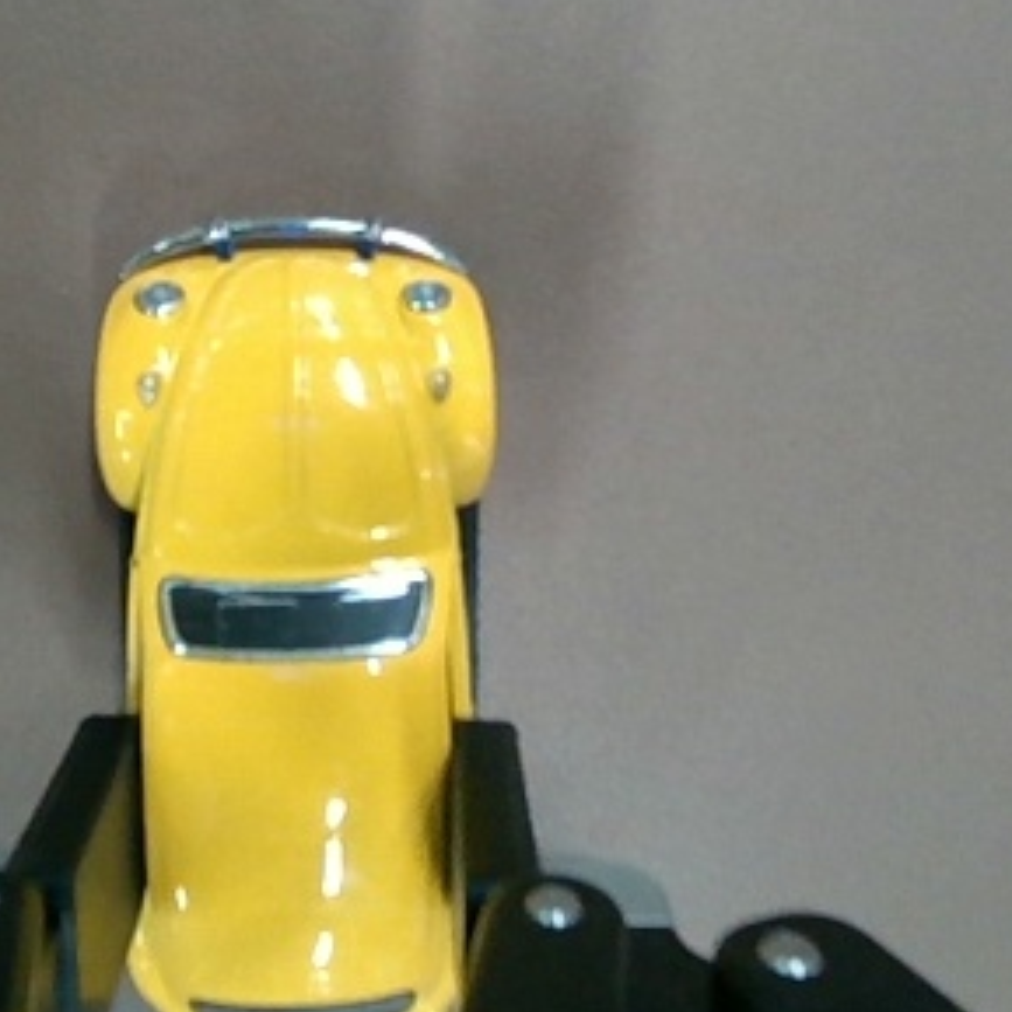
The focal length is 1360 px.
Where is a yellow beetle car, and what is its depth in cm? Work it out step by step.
Pixel: (295, 369)
Endpoints: (127, 649), (470, 649)
Apparent size = 470 − 127 = 343 px
Actual size ≈ 3.9 cm
Distance = focal length × actual size / apparent size = 1360 × 3.9 / 343 = 15.5 cm
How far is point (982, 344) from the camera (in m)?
0.183
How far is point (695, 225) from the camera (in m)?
0.178
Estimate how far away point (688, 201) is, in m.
0.177
